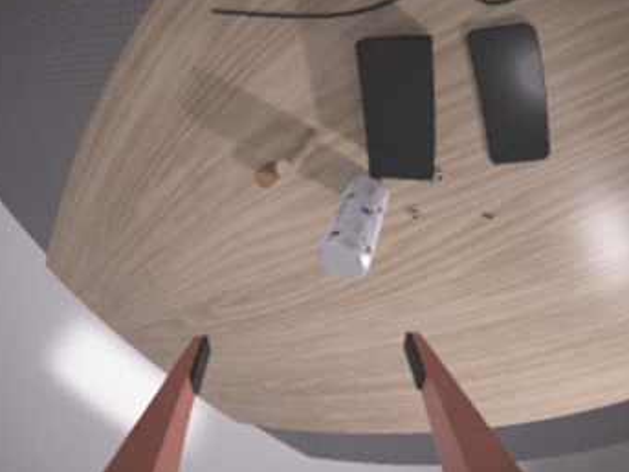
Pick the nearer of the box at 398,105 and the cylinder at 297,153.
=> box
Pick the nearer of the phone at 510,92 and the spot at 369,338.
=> phone at 510,92
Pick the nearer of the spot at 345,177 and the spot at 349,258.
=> spot at 349,258
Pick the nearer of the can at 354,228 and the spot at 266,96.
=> can at 354,228
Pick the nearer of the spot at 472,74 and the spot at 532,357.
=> spot at 472,74
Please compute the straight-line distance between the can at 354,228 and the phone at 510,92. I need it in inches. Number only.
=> 8.4
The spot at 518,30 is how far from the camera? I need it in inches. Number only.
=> 9.5
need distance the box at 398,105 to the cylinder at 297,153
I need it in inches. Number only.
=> 4.5
